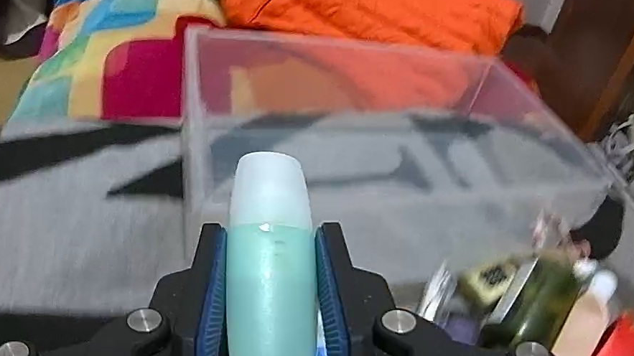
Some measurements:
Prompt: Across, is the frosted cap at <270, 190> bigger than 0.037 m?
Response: no

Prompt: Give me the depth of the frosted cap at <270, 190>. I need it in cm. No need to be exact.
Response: 12 cm

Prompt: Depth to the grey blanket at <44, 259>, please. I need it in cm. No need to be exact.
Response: 20 cm

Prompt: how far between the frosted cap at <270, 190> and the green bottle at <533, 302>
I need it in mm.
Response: 160 mm

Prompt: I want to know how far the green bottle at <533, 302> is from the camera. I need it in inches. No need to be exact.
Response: 7 in

